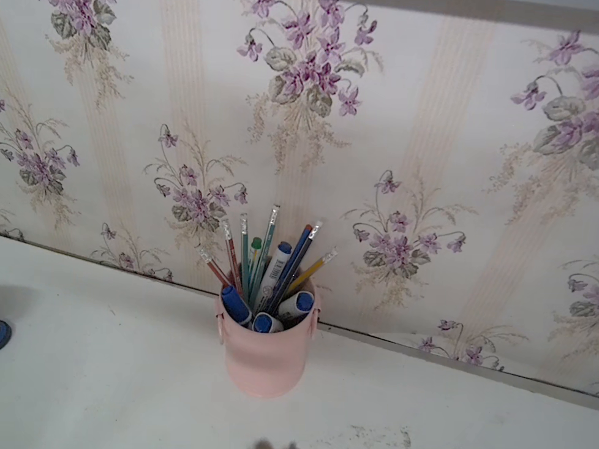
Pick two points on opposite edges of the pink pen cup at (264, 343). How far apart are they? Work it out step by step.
True span ≈ 8.9 cm
Edges: (225, 349), (312, 336)
Span in pixels = √((312 - 225)² + (349 - 336)²) = 88 px
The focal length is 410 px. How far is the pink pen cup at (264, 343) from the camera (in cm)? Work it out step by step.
Distance from the camera = focal length × true span / span in pixels = 410 × 8.9 / 88 = 41.5 cm
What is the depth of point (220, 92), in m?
0.395
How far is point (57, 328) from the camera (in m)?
0.495
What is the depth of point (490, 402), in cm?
46.0
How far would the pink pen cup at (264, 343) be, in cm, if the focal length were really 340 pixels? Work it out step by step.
Distance from the camera = focal length × true span / span in pixels = 340 × 8.9 / 88 = 34.4 cm
